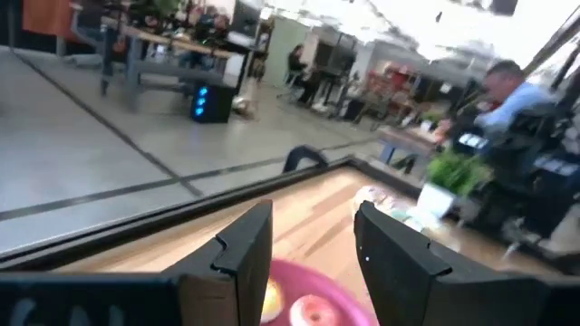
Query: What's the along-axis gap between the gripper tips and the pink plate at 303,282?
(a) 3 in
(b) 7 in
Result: (b) 7 in
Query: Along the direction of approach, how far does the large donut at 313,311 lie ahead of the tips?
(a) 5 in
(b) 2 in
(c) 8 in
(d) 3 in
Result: (a) 5 in
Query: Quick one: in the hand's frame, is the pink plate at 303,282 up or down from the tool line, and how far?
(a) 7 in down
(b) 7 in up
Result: (a) 7 in down
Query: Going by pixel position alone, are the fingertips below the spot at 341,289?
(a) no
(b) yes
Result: (a) no
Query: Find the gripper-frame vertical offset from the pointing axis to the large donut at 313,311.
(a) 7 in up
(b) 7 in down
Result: (b) 7 in down
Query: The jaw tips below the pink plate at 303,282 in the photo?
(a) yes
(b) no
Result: (b) no
